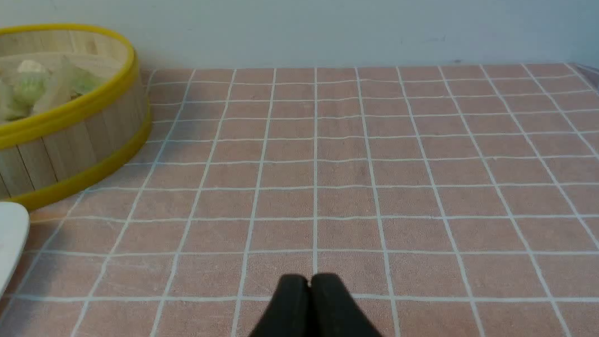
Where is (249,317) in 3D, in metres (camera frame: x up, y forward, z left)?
(-0.087, 0.294, 0.029)

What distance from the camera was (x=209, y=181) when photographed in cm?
41.8

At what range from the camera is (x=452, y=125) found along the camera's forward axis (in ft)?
1.571

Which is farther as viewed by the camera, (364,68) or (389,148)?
(364,68)

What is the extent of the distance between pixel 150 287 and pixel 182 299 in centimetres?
2.5

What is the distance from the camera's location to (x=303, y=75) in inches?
23.30

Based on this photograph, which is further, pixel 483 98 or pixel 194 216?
pixel 483 98

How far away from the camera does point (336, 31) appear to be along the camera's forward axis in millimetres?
589

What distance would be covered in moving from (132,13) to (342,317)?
1.860 ft

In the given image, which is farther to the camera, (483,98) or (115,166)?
(483,98)

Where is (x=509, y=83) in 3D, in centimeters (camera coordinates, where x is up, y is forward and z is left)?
(9.1, 55.2, -22.5)

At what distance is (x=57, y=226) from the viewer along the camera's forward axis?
37.4 cm

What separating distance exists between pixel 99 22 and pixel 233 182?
306 millimetres

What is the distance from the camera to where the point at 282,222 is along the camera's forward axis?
36.7 centimetres

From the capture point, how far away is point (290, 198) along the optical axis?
393 millimetres

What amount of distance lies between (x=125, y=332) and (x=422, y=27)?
1.497ft

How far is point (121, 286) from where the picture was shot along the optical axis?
0.321 meters

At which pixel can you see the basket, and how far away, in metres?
(29, 155), 0.374 metres
